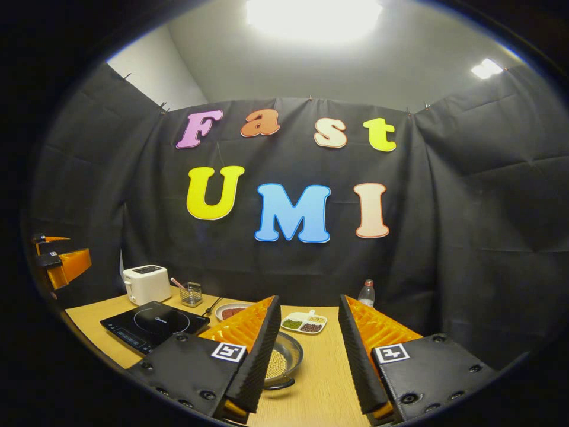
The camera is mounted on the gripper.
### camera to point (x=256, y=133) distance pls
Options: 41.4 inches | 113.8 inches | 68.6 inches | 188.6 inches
41.4 inches

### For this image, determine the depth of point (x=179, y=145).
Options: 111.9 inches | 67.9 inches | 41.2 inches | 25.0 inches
41.2 inches

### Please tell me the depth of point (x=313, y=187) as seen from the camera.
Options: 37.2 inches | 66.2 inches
37.2 inches

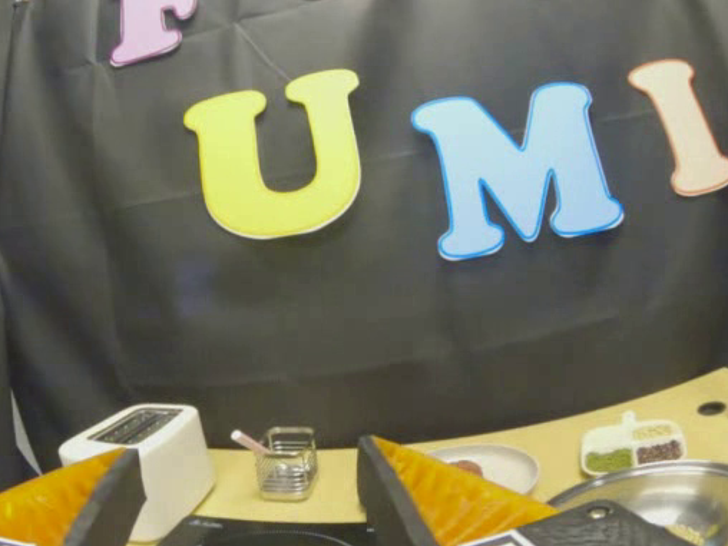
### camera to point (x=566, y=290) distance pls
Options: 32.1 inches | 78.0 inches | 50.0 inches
32.1 inches

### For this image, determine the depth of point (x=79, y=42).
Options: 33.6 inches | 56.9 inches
33.6 inches

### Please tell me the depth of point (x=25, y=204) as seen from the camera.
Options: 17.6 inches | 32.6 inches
32.6 inches

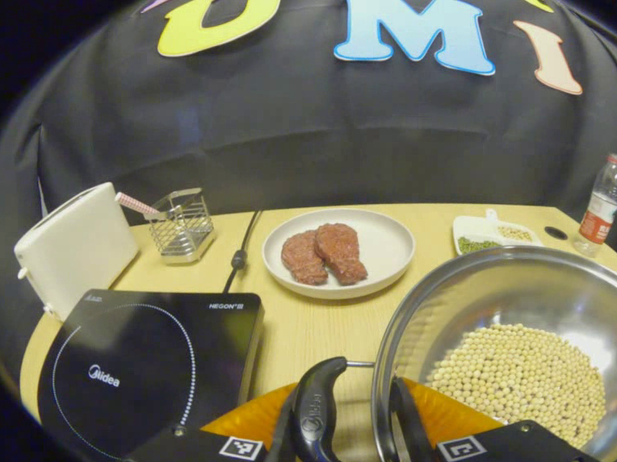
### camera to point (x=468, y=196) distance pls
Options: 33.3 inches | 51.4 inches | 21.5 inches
21.5 inches

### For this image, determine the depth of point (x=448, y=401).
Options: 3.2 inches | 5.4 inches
3.2 inches

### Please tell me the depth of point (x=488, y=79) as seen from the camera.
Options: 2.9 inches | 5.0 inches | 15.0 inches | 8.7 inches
15.0 inches

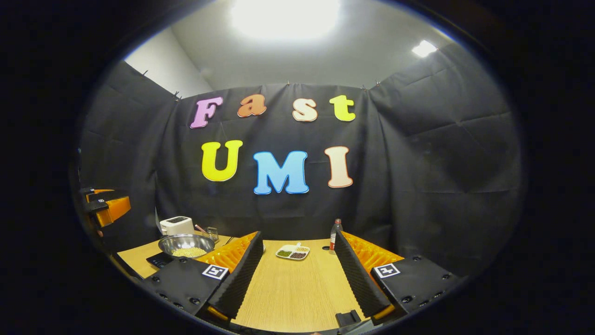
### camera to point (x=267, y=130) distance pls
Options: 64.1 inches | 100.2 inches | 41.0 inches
41.0 inches

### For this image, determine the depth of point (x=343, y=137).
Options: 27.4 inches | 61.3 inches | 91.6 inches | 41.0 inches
41.0 inches

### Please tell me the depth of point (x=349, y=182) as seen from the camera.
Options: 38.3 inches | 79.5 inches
38.3 inches

